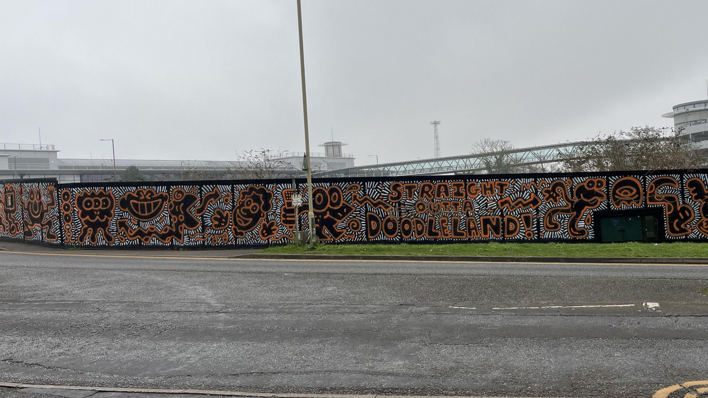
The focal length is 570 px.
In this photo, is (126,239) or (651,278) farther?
(126,239)

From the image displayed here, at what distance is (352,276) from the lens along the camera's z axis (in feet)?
38.5

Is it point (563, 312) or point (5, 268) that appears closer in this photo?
point (563, 312)

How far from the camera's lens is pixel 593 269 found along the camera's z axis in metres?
12.4

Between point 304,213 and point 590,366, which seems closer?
point 590,366

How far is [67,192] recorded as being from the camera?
20.8 metres

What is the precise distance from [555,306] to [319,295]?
12.2 feet

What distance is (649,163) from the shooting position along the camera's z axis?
23672mm

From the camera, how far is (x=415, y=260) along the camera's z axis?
15.5m

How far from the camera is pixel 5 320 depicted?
8.06m

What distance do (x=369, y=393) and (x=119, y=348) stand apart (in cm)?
325

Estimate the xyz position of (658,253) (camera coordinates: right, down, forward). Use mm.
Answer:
(7762, 1376, 14578)

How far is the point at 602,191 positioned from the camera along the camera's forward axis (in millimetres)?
18297

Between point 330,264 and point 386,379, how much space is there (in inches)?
363

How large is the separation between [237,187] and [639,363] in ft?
52.4

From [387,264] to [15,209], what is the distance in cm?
1786

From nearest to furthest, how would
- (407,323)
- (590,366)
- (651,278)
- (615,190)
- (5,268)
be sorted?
(590,366) → (407,323) → (651,278) → (5,268) → (615,190)

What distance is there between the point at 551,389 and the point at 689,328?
2.96m

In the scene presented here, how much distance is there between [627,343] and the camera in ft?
20.5

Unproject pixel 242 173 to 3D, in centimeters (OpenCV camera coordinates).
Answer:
(-775, -178, 3975)

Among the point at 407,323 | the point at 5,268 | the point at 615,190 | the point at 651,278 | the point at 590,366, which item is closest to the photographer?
the point at 590,366

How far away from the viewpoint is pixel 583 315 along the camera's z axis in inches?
301

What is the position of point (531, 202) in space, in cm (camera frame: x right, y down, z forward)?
(576, 13, 1856)
